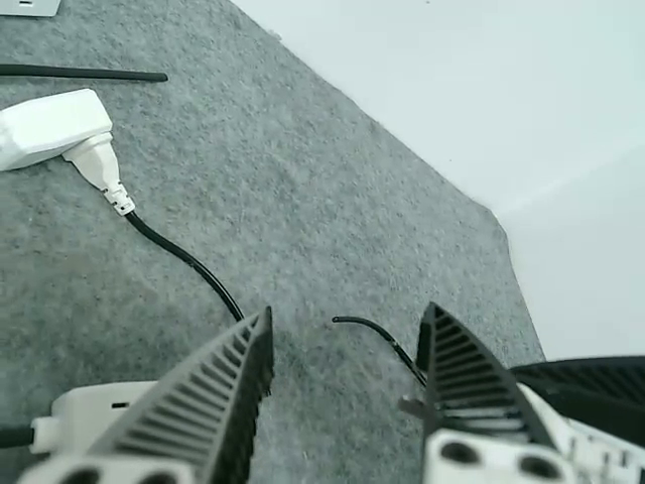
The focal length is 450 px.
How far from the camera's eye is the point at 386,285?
0.403 metres

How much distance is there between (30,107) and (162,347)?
0.118 meters

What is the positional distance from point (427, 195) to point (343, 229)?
23.7cm

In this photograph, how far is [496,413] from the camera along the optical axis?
8.4cm

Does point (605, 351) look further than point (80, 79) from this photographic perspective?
Yes

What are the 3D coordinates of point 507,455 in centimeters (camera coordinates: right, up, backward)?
(3.0, -3.4, -7.3)

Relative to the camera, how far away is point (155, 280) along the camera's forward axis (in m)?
0.230

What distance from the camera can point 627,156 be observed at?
66.7 cm

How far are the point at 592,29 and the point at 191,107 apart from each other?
1.552 ft

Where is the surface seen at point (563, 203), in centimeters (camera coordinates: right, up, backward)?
(38.1, 6.3, -71.3)

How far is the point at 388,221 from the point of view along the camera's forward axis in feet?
1.528

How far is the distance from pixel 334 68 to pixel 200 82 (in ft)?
0.696

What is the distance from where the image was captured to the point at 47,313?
0.186 meters

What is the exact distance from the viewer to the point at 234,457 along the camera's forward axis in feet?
0.282

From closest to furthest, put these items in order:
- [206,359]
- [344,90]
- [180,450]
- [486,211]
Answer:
[180,450], [206,359], [344,90], [486,211]

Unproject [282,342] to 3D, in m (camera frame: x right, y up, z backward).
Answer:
(-0.023, -0.060, -0.278)

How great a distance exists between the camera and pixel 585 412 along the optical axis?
0.118 metres

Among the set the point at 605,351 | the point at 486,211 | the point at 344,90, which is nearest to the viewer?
the point at 344,90

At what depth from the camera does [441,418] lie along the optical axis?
0.084 meters

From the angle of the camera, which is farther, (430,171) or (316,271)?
(430,171)

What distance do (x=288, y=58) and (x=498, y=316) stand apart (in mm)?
402

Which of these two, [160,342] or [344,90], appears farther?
[344,90]

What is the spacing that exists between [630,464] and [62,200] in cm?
23.1
